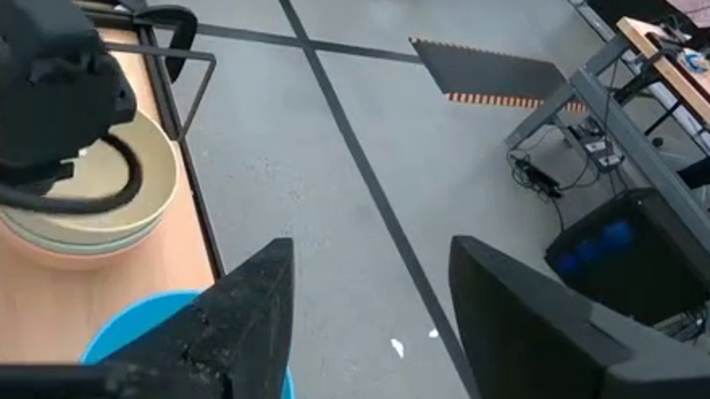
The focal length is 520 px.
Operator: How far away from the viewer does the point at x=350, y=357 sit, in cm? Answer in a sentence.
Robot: In camera coordinates, the point at x=350, y=357 has a depth of 162.9 centimeters.
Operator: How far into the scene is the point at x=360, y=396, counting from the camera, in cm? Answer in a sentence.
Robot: The estimated depth of the point at x=360, y=396 from the camera is 157.1 centimeters.
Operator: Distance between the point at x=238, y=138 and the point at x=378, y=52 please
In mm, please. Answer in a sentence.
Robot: From the point at x=238, y=138 to the point at x=378, y=52 it is 1160 millimeters.
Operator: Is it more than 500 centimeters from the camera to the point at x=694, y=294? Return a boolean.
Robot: False
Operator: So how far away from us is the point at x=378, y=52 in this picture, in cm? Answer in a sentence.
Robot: Along the camera's viewing axis, the point at x=378, y=52 is 276.4 centimeters out.
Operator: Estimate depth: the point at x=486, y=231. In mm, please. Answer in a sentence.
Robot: From the viewpoint of this photo, the point at x=486, y=231 is 2318 millimeters away.
